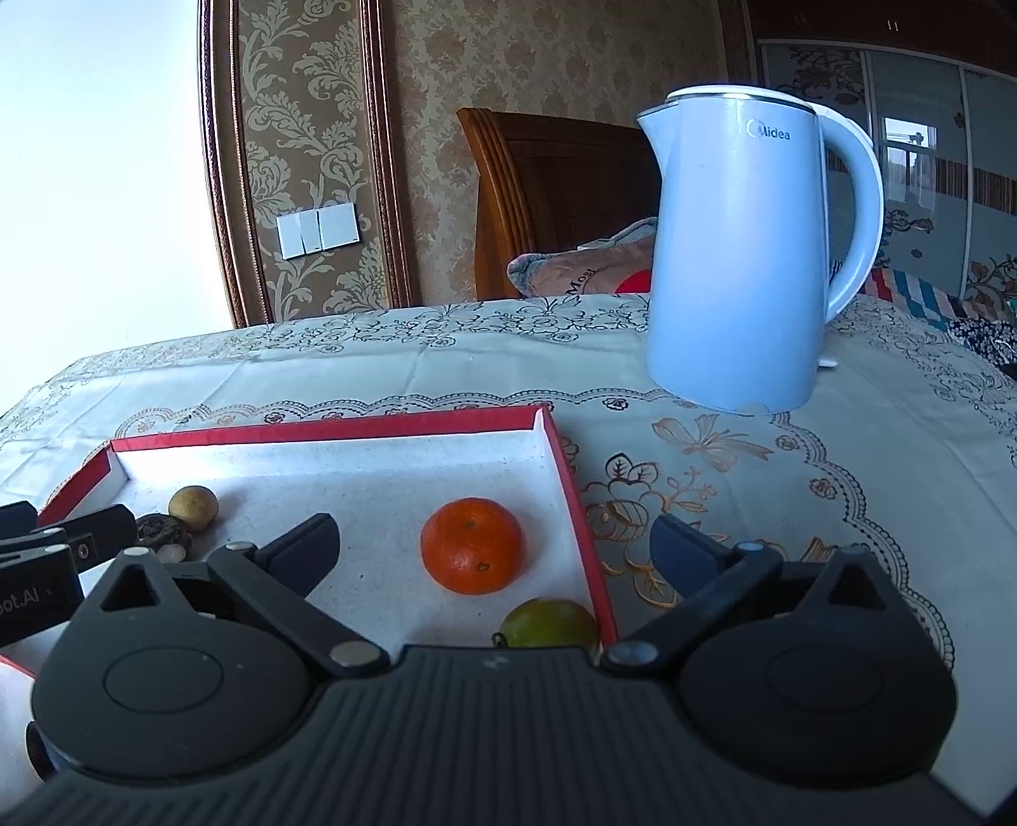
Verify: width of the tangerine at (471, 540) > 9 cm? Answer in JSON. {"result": false}
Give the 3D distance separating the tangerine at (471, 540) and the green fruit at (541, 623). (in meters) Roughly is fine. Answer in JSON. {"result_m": 0.05}
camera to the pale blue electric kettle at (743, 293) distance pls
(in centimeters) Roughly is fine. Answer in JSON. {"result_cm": 29}
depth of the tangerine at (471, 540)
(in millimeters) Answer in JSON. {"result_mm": 184}
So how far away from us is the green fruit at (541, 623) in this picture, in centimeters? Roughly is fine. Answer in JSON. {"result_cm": 14}
